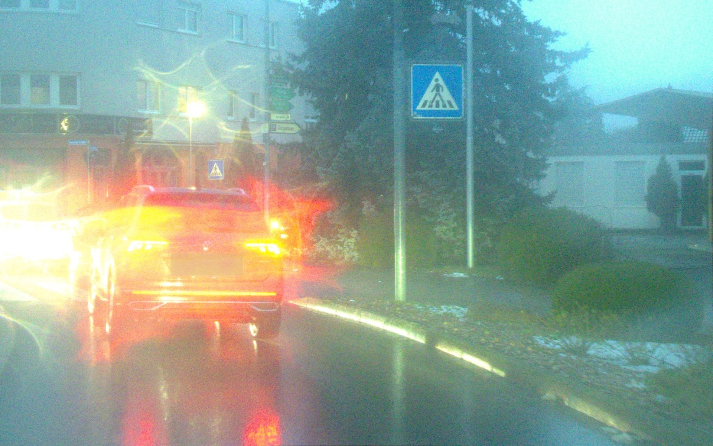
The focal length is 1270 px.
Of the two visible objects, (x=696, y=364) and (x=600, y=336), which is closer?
(x=696, y=364)

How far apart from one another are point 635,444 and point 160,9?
45824mm

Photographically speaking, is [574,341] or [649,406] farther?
[574,341]

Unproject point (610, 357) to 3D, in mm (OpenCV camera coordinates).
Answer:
(2559, 1382, 12706)

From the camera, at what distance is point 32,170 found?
46.9 meters

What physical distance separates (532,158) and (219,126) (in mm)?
23930

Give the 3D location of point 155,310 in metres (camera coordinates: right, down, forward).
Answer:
(-1.93, 0.89, 12.39)

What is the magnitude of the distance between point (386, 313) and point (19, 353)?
5952mm

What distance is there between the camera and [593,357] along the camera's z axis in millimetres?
12449

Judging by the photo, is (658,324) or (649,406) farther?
(658,324)

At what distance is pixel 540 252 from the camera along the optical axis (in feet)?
70.0

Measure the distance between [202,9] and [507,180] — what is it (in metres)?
27.8

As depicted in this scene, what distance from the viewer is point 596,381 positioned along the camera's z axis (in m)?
10.3

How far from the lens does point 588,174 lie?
50.0m

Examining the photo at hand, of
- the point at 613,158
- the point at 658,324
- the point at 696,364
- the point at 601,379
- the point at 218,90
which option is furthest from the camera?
the point at 218,90

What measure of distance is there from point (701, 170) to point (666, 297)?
3520cm

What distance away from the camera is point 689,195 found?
158 feet

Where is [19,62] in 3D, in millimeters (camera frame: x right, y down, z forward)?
(-12246, -5677, 46573)

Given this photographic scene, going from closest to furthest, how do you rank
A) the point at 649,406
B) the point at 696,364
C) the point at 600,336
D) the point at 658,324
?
the point at 649,406
the point at 696,364
the point at 600,336
the point at 658,324

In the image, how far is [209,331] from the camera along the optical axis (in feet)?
41.0

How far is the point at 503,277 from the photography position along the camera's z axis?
23.0m

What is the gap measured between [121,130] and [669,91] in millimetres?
24711

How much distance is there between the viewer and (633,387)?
10.1 metres
